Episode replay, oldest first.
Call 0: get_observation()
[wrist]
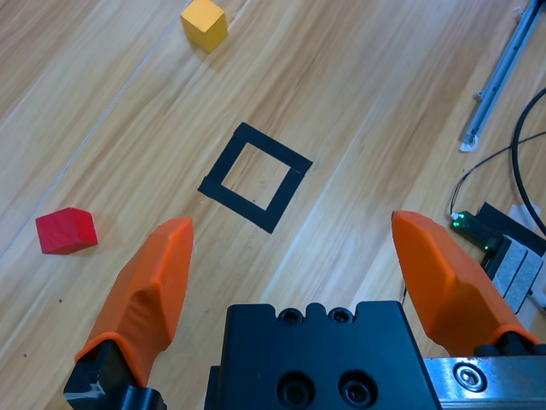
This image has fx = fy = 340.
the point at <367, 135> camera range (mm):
418
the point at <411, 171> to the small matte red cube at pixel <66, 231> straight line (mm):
400
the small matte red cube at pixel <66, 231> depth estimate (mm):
353
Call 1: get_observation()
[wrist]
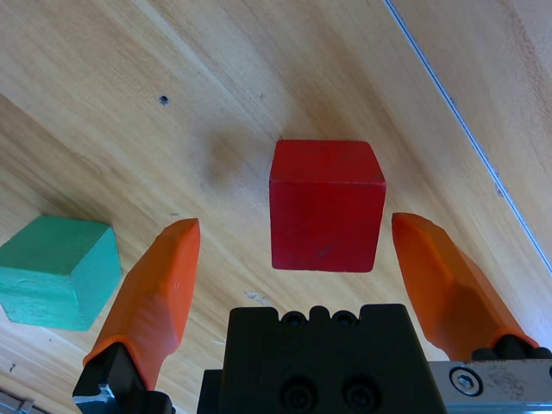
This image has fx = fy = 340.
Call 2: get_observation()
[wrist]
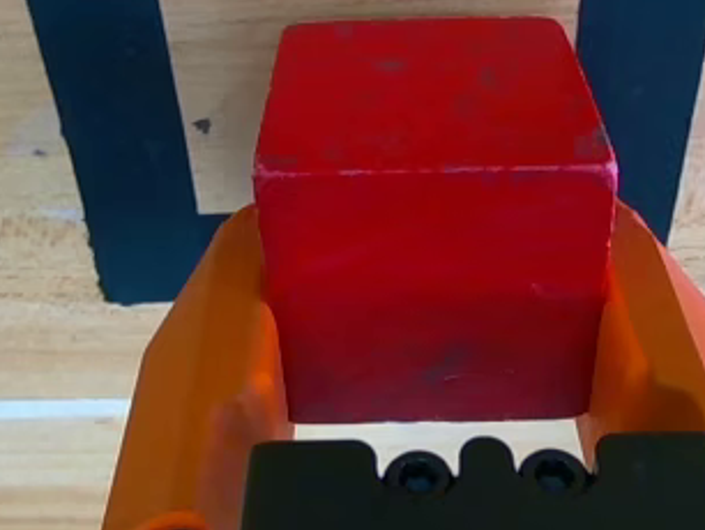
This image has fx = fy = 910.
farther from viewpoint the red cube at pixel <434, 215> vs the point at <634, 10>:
point at <634, 10>
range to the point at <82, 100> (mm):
143
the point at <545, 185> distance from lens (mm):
97
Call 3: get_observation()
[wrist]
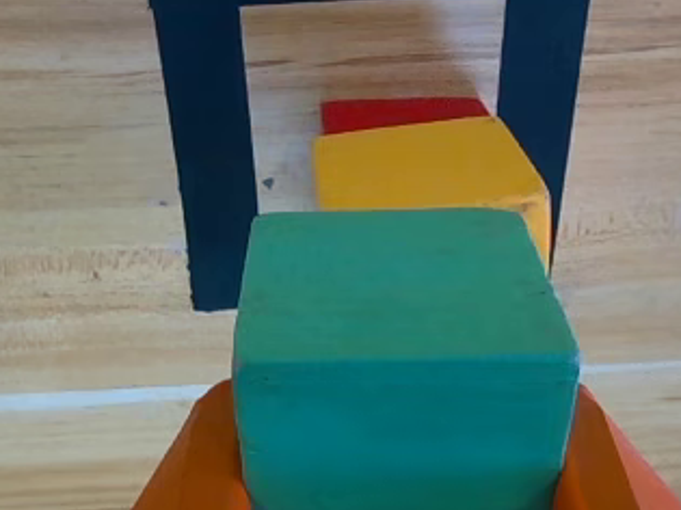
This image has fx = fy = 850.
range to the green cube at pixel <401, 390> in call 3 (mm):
99
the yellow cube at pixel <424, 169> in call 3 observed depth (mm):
158
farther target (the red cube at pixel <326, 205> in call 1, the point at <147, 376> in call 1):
red cube at pixel <326, 205> in call 1
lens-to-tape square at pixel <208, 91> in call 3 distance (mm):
213
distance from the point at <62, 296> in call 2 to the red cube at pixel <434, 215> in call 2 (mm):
95
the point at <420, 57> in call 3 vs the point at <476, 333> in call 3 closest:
point at <476, 333> in call 3
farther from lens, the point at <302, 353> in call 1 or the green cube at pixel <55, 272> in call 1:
green cube at pixel <55, 272> in call 1
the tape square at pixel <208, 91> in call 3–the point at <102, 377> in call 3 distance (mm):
94
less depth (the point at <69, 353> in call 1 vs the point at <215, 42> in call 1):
point at <215, 42> in call 1
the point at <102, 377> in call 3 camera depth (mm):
253
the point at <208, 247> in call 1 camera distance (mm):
186
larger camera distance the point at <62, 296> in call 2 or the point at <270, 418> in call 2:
point at <62, 296> in call 2
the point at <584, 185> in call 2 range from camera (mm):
97
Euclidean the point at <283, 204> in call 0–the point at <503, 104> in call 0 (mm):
313
